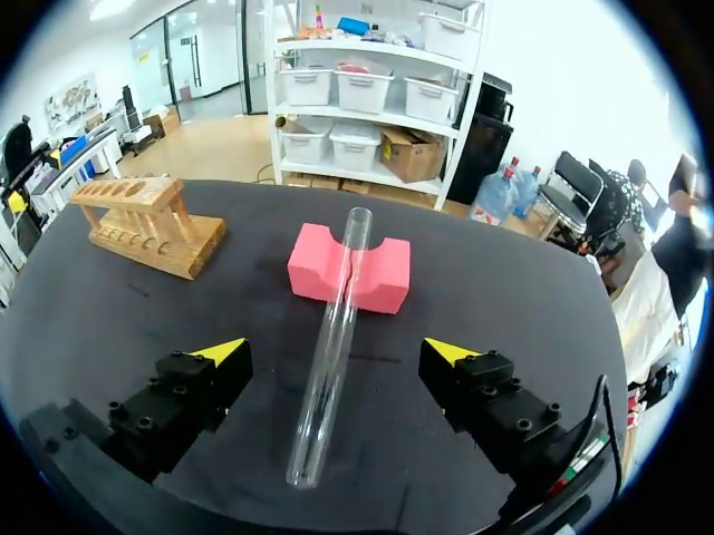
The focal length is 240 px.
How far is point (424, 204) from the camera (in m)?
1.540
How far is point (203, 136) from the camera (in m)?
2.325
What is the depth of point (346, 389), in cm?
13.7
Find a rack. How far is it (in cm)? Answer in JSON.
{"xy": [328, 167], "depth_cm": 145.3}
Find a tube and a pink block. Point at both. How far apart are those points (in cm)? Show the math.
Tube: at (320, 400), depth ~ 13.1 cm
Pink block: at (383, 284), depth ~ 14.9 cm
Difference across the image ~ 8.4 cm
Depth difference = 14.9 - 13.1 = 1.8 cm
Distance = sqrt(difference across the image**2 + depth difference**2) = sqrt(8.4**2 + 1.8**2) = 8.6 cm
